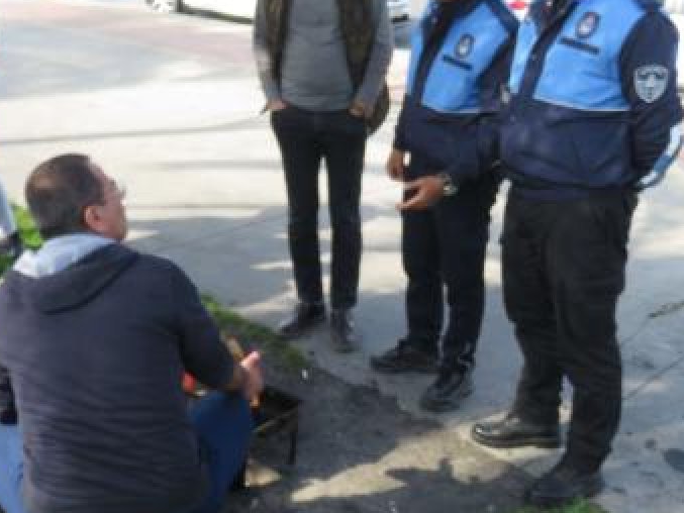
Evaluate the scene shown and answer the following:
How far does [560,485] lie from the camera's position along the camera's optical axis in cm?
337

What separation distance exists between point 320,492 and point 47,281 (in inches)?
56.2

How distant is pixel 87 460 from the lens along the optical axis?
2496mm

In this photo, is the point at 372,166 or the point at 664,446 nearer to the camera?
the point at 664,446

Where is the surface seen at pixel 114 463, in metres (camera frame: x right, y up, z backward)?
(-0.56, -0.51, -2.51)

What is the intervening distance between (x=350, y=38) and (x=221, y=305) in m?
1.52

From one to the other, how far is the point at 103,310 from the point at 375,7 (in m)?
2.17

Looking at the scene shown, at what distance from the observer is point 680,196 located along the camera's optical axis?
662cm

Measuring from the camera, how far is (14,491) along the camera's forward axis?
2.68 meters

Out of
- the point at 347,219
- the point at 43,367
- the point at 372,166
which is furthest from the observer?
the point at 372,166

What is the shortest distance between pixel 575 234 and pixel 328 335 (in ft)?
5.71

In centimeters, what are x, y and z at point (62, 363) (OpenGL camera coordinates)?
(-68, -26, -242)

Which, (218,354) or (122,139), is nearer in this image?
(218,354)

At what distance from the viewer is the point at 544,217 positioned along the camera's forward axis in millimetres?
3153

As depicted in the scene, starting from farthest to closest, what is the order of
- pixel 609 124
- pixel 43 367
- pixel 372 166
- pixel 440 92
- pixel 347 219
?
pixel 372 166 → pixel 347 219 → pixel 440 92 → pixel 609 124 → pixel 43 367

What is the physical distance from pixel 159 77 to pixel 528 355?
7457 millimetres

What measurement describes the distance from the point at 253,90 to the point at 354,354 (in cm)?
569

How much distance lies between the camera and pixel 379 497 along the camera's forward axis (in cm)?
345

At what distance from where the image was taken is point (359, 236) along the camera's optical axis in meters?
4.44

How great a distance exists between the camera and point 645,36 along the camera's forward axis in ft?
9.39

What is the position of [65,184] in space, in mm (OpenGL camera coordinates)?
(-703, 183, -2531)

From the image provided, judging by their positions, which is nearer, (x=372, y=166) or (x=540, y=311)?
(x=540, y=311)

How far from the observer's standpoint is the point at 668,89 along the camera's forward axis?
2.91 metres
